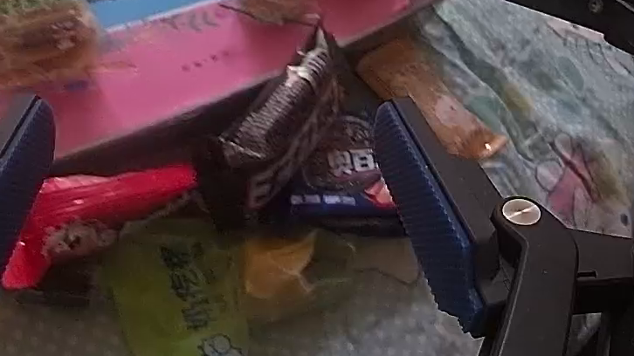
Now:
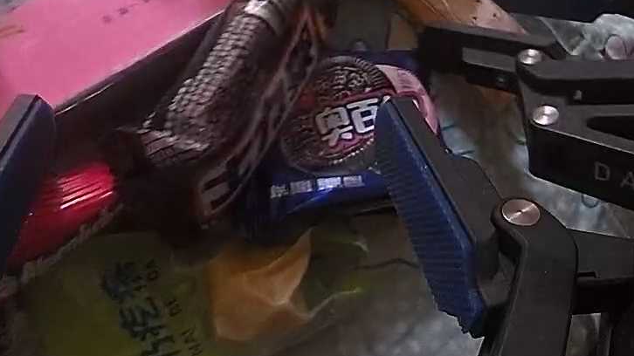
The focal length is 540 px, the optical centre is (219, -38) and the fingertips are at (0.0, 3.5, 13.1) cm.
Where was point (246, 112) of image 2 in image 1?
[288, 140]
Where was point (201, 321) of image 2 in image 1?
[232, 286]
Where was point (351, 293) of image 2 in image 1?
[340, 281]
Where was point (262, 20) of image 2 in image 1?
[307, 82]
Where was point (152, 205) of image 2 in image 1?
[211, 198]
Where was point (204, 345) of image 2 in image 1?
[231, 306]
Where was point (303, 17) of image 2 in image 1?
[331, 84]
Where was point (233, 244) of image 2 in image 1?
[260, 234]
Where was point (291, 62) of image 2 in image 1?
[320, 113]
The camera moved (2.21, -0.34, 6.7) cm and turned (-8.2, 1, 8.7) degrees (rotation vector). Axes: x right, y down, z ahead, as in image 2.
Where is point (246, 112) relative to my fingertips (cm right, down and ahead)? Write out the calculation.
In image 1: (288, 140)
Lens distortion: too large to triangulate
Estimated depth ≈ 12.0 cm
Right of the camera = (x - centre x) × depth / focal length = (246 - 219) × 12.0 / 540 = 0.6 cm
Down from the camera = (y - centre y) × depth / focal length = (112 - (-38)) × 12.0 / 540 = 3.3 cm
Offset = (right, down, depth) - fingertips = (0.6, 3.3, 12.0) - (0.0, 3.5, 13.1) = (0.6, -0.2, -1.1) cm
Between the fingers? yes
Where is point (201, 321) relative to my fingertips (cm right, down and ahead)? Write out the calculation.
In image 1: (232, 286)
Lens distortion: large, but it mostly cancels out here
With the camera's turn undone = (232, 286) rotated by (8.2, -1, -8.7) degrees = (262, 184)
Parallax in y = 184 - 321 = -137 px
Pixels from centre = 184 - (-38) = 222 px
Depth = (focal length × move down - pixels from centre × move ahead) / parallax = (540 × (-0.34) - 222 × 6.7) / (-137) = (-183.6 - 1487.4) / (-137) = -1671 / (-137) = 12.2 cm
Right of the camera ≈ -0.5 cm
Down from the camera ≈ 9.7 cm
Offset = (right, down, depth) - fingertips = (-0.5, 9.7, 12.2) - (0.0, 3.5, 13.1) = (-0.5, 6.2, -0.9) cm
Between the fingers? no
